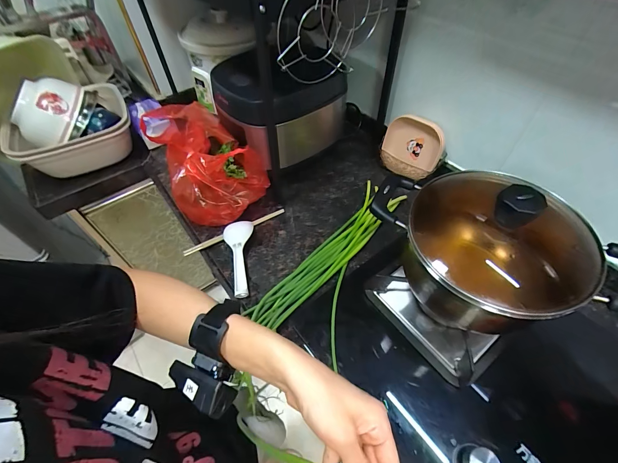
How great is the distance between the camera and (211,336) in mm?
277

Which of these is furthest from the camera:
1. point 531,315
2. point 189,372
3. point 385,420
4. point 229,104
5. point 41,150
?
point 41,150

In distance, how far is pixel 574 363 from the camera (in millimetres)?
585

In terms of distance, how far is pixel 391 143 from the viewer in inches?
28.83

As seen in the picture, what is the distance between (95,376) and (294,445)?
3.368 ft

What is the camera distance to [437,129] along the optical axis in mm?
634

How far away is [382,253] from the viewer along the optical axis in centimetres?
59.1

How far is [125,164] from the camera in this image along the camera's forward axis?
2.518 feet

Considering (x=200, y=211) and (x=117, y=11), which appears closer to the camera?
(x=200, y=211)

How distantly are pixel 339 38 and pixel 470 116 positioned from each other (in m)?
0.40

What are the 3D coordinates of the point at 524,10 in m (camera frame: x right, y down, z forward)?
(0.344, -0.354, 0.471)

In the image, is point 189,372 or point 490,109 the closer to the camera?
point 189,372

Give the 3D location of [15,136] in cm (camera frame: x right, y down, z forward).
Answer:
(-71.7, -23.3, 71.9)

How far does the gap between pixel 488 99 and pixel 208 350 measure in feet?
2.50

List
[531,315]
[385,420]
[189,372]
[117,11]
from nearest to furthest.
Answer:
1. [385,420]
2. [189,372]
3. [531,315]
4. [117,11]

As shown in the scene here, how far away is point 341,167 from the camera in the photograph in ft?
2.46

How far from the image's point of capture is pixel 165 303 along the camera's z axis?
0.30 meters

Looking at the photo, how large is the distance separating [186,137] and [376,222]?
1.718ft

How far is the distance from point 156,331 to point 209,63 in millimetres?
653

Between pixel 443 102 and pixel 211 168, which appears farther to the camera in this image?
pixel 443 102

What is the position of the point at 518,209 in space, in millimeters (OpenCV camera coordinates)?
(240, -25, 336)

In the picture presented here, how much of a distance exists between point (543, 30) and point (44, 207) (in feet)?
3.68

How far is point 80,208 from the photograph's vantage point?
786 millimetres
